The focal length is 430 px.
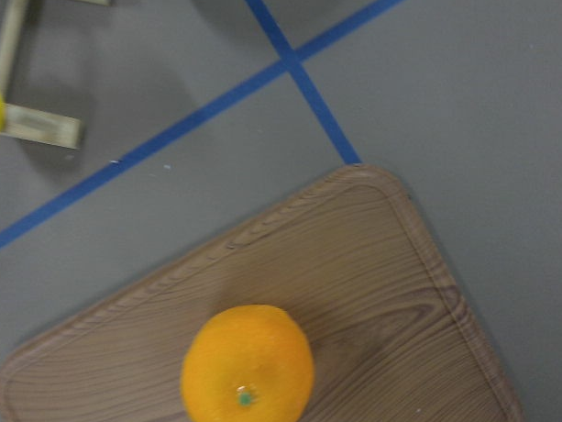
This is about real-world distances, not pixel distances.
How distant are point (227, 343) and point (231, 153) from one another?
0.418ft

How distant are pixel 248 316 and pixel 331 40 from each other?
7.46 inches

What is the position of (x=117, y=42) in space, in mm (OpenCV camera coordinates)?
(-111, -115, 291)

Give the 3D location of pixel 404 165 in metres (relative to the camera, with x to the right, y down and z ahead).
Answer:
(0.083, -0.031, 0.287)

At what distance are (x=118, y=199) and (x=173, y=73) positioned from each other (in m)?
0.093

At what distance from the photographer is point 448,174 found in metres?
0.287

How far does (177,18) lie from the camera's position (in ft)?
0.954

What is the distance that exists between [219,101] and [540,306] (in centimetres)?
25.6

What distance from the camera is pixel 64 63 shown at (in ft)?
0.954

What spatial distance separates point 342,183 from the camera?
0.897ft

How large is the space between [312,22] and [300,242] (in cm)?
14.9

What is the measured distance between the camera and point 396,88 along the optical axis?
28.8 centimetres

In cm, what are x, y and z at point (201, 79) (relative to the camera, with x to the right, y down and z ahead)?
(-5.4, -8.9, 29.0)

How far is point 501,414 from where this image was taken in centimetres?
27.3

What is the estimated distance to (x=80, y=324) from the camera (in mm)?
276

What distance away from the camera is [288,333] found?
23.0 centimetres

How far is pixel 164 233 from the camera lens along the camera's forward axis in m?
0.288

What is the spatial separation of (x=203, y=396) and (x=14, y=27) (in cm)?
26.7
